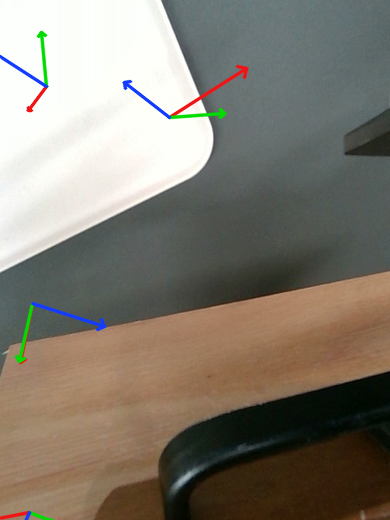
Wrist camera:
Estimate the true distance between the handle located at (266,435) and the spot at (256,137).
29.0 cm
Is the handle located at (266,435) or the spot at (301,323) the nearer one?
the handle located at (266,435)
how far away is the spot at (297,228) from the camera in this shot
40.4 cm
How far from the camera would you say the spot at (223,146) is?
34.7 cm
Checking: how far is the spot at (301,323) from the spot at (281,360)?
2.8 cm
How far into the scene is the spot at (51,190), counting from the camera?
33.1 cm
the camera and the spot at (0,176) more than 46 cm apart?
no
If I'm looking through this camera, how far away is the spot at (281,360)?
17.3 cm
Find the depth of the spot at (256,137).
35.0 cm
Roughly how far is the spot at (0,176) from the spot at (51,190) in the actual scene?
3.8 cm
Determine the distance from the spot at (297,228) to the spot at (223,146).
11.8 cm
